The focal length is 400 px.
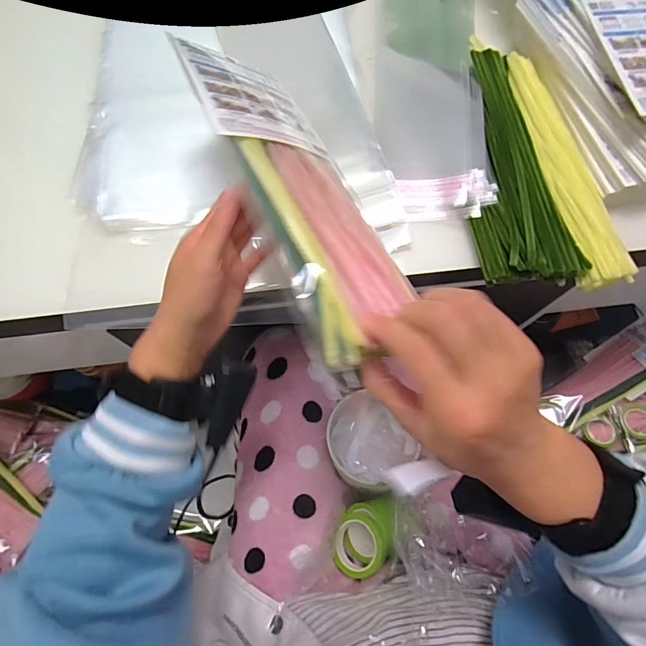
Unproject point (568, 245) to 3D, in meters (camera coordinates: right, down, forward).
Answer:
(0.245, -0.077, 0.401)

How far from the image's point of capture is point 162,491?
0.276 m

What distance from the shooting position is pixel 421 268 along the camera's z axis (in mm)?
428

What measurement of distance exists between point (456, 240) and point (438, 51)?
10.73 inches

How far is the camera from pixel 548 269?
39.4 centimetres

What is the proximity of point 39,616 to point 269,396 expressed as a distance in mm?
272

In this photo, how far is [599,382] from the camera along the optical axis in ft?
2.514

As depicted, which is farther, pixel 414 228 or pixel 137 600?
pixel 414 228

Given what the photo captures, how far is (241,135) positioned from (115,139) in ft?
0.870

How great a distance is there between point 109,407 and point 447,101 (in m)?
0.477

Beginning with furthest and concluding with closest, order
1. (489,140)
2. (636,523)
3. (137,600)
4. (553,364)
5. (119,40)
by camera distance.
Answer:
(553,364), (119,40), (489,140), (137,600), (636,523)

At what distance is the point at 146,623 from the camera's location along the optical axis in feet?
0.825

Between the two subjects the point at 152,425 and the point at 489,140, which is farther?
the point at 489,140

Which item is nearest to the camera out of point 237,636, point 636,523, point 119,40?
point 636,523

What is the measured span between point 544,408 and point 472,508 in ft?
1.884

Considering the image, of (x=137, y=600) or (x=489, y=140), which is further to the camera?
(x=489, y=140)

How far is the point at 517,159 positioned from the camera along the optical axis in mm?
440

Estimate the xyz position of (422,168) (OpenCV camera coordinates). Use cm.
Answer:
(11.2, -17.4, 45.2)

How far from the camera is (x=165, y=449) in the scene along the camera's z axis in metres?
0.275

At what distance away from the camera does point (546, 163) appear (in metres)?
0.445

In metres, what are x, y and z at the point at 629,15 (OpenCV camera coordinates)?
(0.335, -0.337, 0.440)

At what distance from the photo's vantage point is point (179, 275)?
0.918 feet

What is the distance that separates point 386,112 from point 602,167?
24.5 centimetres
